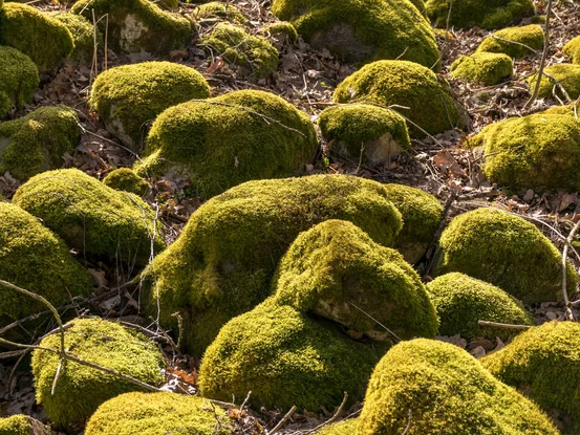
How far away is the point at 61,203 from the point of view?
6.08 m

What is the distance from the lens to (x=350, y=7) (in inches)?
404

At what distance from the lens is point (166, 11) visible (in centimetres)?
1033

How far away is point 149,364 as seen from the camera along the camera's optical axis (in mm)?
5132

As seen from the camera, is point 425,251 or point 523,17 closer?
point 425,251

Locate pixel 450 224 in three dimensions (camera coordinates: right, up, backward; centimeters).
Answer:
(147, -7, -658)

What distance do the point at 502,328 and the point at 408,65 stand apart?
14.9 ft

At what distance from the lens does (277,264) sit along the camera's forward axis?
5546 millimetres

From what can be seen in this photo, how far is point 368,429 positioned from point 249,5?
28.5 feet

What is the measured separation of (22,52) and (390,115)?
435cm

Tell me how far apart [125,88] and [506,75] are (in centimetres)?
532

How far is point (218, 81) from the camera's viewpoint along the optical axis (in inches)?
355

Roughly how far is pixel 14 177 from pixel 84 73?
7.48 ft

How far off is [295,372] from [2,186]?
386 centimetres

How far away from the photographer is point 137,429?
14.0 feet

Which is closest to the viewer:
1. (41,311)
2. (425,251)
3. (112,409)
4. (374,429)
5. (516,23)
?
(374,429)

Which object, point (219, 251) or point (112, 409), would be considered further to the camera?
point (219, 251)

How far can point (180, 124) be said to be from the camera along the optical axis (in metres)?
7.33

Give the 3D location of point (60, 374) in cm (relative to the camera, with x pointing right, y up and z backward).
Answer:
(-154, -105, -479)

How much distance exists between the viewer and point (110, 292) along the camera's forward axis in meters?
5.92

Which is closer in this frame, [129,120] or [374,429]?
[374,429]

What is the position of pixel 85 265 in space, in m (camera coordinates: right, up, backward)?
(-1.74, -0.41, -6.09)

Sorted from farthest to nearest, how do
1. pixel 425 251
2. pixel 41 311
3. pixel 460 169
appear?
pixel 460 169
pixel 425 251
pixel 41 311
